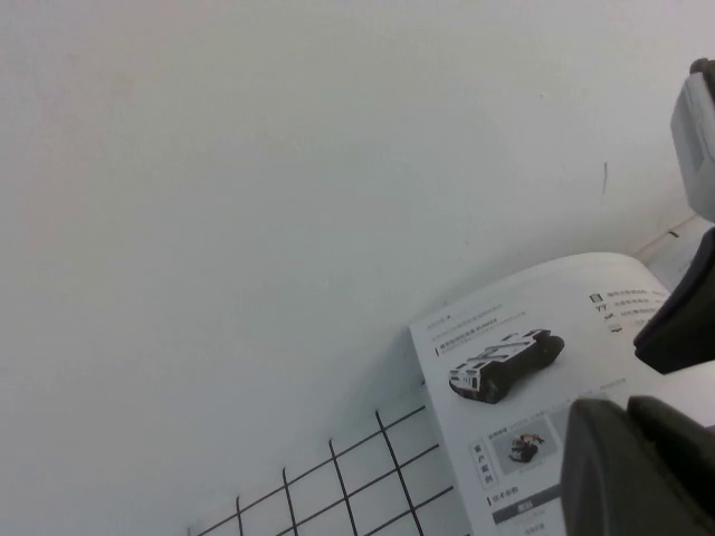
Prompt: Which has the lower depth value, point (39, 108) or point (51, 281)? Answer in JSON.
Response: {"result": "point (39, 108)"}

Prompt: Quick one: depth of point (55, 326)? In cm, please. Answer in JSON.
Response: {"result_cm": 44.7}

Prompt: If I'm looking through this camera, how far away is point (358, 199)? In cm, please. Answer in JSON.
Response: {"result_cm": 46.4}

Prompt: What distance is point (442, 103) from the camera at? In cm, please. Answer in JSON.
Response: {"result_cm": 44.2}

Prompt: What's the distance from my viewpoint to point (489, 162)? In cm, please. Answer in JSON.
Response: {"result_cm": 48.1}

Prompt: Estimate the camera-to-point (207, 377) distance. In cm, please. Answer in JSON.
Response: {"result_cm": 51.7}

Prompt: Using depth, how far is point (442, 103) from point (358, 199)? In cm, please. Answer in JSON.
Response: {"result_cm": 8.5}

